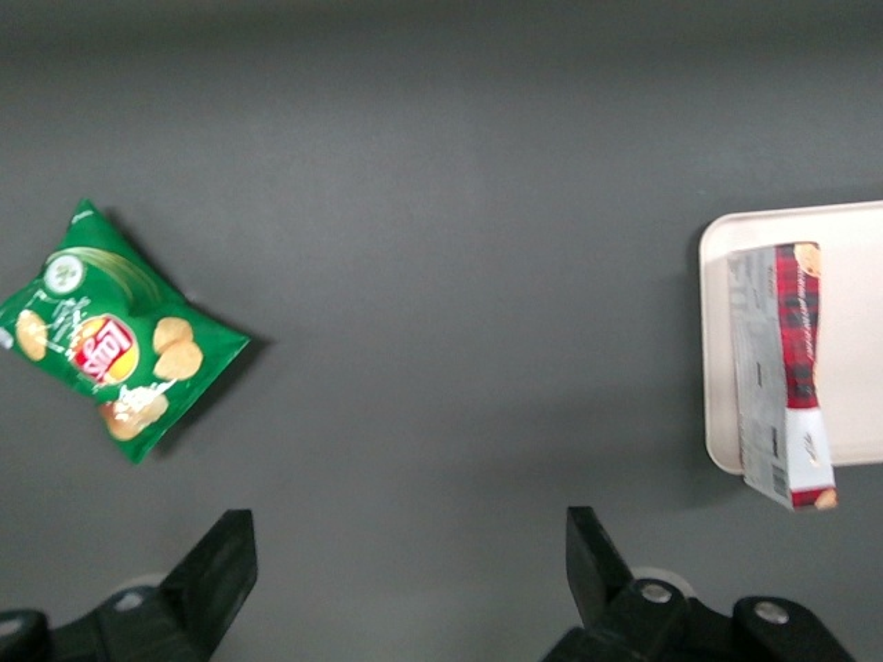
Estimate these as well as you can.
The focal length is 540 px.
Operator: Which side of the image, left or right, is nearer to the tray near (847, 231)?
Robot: Right.
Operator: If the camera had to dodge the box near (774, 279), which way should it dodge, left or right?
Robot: Left.
